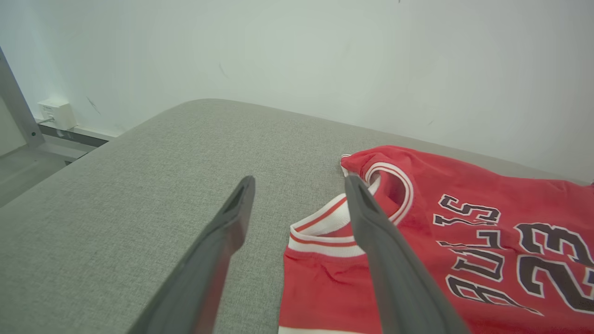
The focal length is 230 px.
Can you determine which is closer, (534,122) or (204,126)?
(204,126)

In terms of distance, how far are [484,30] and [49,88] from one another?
4.129 ft

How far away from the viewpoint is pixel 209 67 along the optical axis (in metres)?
0.599

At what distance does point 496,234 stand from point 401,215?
10.4cm

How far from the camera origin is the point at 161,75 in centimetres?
63.0

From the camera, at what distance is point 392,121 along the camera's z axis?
600mm

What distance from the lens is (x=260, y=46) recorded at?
21.77 inches

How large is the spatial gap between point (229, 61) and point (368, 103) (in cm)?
37.4

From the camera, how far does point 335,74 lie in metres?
0.560

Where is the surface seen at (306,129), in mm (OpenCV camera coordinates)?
(16, -53, 386)

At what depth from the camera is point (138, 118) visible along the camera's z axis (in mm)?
713

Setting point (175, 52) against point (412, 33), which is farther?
point (175, 52)

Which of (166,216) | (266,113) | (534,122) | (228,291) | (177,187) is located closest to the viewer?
(228,291)

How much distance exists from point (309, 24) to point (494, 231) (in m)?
0.514

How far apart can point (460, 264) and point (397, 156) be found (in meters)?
0.115

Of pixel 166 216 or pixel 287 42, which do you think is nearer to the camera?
pixel 166 216

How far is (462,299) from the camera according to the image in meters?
0.177

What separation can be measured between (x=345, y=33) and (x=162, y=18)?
0.456m

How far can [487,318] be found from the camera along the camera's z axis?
162 mm

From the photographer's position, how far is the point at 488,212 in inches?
9.54

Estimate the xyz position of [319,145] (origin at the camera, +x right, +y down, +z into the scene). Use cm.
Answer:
(3.5, -2.3, 33.9)

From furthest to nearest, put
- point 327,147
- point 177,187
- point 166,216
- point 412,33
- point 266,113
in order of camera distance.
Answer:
1. point 412,33
2. point 266,113
3. point 327,147
4. point 177,187
5. point 166,216

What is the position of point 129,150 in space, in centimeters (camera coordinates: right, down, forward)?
(-21.6, -1.3, 28.9)
